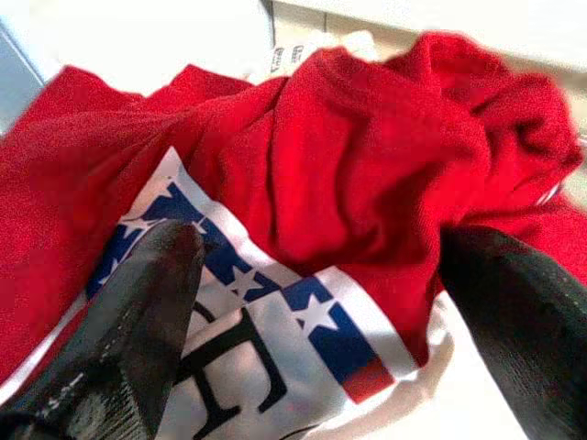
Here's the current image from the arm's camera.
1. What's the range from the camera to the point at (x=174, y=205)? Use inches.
5.1
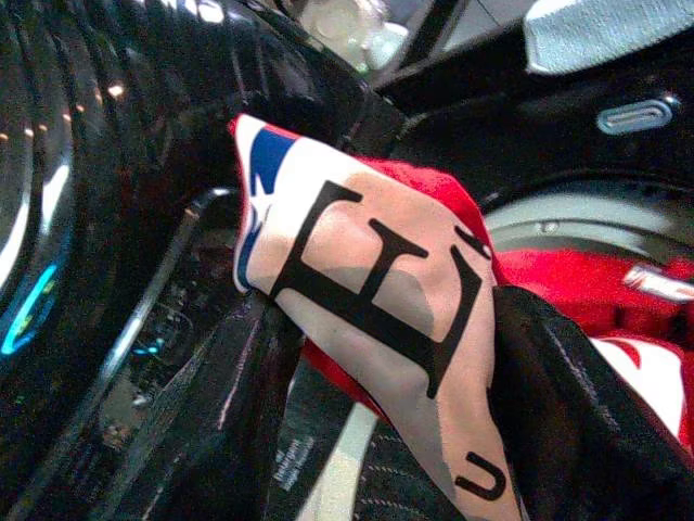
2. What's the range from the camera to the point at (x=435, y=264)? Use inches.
3.0
